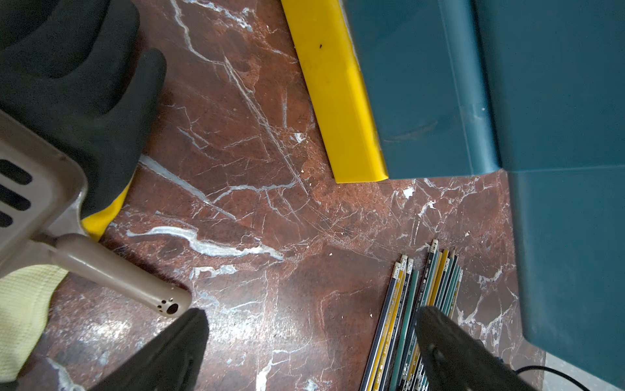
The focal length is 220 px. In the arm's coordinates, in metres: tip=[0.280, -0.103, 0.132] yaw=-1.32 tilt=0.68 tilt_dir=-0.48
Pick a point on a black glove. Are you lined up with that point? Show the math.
Black glove: pixel (63, 67)
Where the gripper would land, going straight down: (247, 255)
Error right in the picture ~ -0.114 m
Error up in the picture ~ 0.124 m
Picture right, in the arm's axes = (cos(yaw), sin(yaw)) = (cos(-1.32), sin(-1.32)) = (0.248, -0.969)
Picture up, in the arm's axes = (-sin(yaw), cos(yaw)) = (0.969, 0.248)
Move = error right * picture right + error up * picture up = -0.114 * (0.248, -0.969) + 0.124 * (0.969, 0.248) = (0.092, 0.141) m
Goal = tip + move = (0.280, -0.103) + (0.092, 0.141) = (0.372, 0.038) m
Length of the move = sqrt(0.092**2 + 0.141**2) = 0.168 m
Lined up (within 0.02 m)? 0.168 >= 0.02, so no
